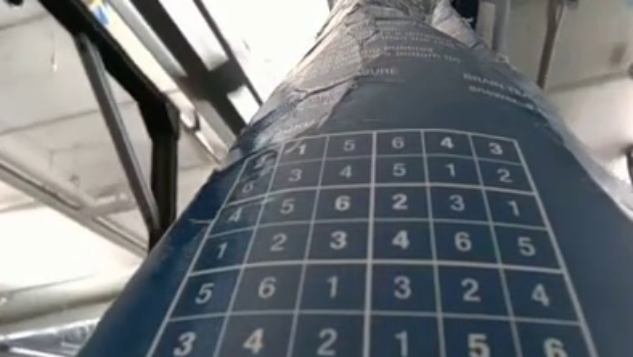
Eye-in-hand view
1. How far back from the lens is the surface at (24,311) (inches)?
181.3
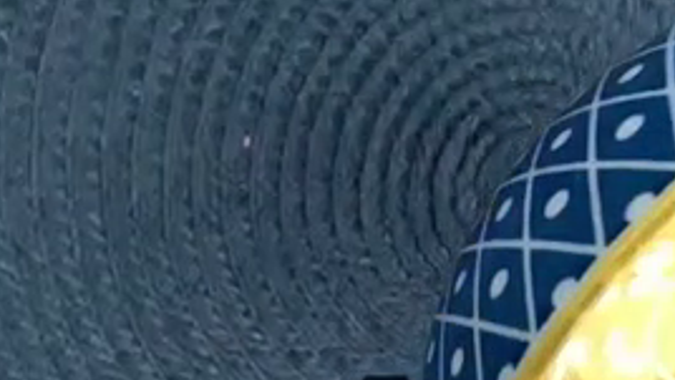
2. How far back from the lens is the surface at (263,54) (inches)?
5.7
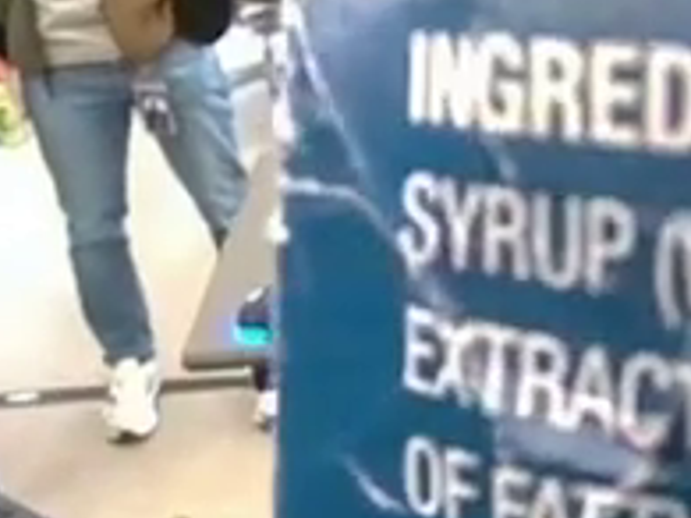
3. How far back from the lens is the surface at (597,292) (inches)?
2.0
